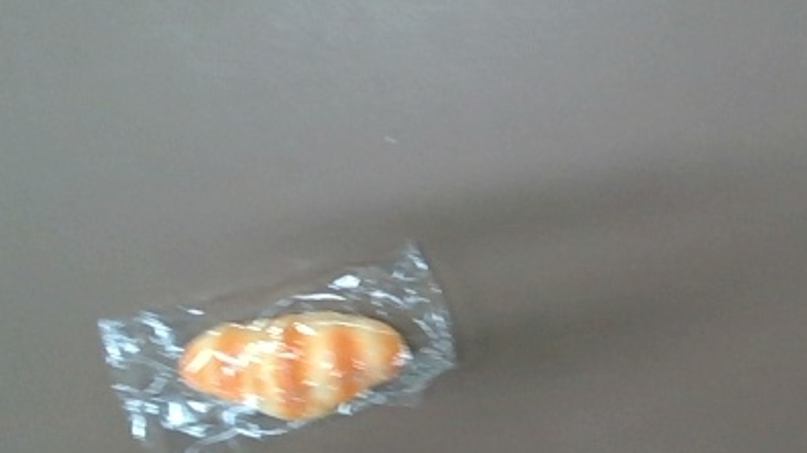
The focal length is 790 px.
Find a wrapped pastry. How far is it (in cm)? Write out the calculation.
Position in the image: (290, 364)
Endpoints: (122, 402), (449, 322)
Apparent size = √((449 − 122)² + (402 − 322)²) = 337 px
True size ≈ 20.3 cm
Depth = focal length × true size ÷ apparent size = 790 × 20.3 ÷ 337 = 47.6 cm
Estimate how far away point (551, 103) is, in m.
0.454
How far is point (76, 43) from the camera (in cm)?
43.2
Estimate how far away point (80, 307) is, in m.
0.468
